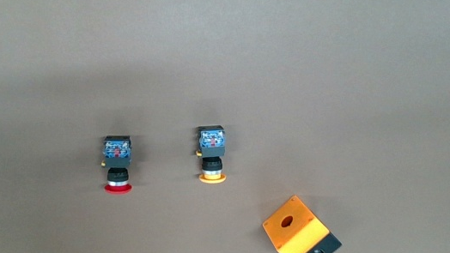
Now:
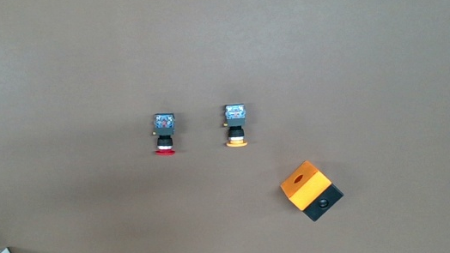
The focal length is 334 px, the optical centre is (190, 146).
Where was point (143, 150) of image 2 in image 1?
[88, 183]
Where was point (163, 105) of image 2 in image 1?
[116, 124]
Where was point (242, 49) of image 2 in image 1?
[223, 54]
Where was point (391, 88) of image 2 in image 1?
[398, 111]
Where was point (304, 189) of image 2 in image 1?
[296, 239]
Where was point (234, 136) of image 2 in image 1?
[209, 170]
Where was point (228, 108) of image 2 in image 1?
[204, 134]
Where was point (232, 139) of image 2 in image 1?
[207, 173]
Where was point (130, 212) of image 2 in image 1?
out of view
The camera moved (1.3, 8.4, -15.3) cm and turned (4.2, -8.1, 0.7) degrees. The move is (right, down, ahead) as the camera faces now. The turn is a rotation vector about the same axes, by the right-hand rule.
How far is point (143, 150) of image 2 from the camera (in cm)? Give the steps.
Same point in image 1: (88, 183)
Lens distortion: small
Without the rotation = (88, 183) rotated by (-4.2, 8.1, -0.7) degrees = (138, 207)
Parallax in y = 207 - 150 = 57 px
Pixels from centre = 207 - 146 = 61 px
Depth = (focal length * move down - pixels from centre * move ahead) / parallax = (334 * 8.4 - 61 * (-15.3)) / 57 = (2805.6 - (-933.3)) / 57 = 3738.9 / 57 = 65.6 cm
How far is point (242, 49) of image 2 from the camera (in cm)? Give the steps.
Same point in image 1: (223, 54)
Lens distortion: small
Without the rotation = (223, 54) rotated by (-4.2, 8.1, -0.7) degrees = (270, 77)
Parallax in x = 270 - 242 = 28 px
Pixels from centre = 270 - 190 = 80 px
Depth = (focal length * move right - pixels from centre * move ahead) / parallax = (334 * 1.3 - 80 * (-15.3)) / 28 = (434.2 - (-1224)) / 28 = 1658.2 / 28 = 59.2 cm
